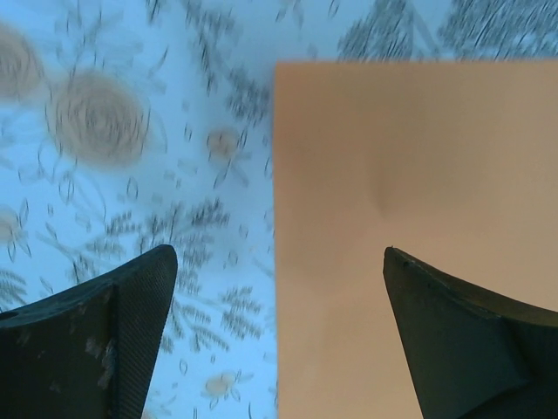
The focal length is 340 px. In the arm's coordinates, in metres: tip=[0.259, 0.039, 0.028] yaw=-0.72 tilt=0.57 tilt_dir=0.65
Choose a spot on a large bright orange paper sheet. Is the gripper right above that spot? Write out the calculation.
Large bright orange paper sheet: pixel (418, 174)
Where the gripper would land: (273, 236)
Offset right in the image ~ 0.069 m
Offset up in the image ~ 0.030 m
Image right, in the arm's axes = (cos(yaw), sin(yaw)) = (cos(-0.72), sin(-0.72)) = (0.752, -0.659)
Image up, in the arm's axes = (-sin(yaw), cos(yaw)) = (0.659, 0.752)
Move = offset right * image right + offset up * image up = 0.069 * (0.752, -0.659) + 0.030 * (0.659, 0.752) = (0.072, -0.023) m
Target = tip + move = (0.259, 0.039) + (0.072, -0.023) = (0.331, 0.016) m
Length of the move = sqrt(0.072**2 + (-0.023)**2) = 0.076 m
Lined up (within 0.02 m)? 0.076 >= 0.02, so no
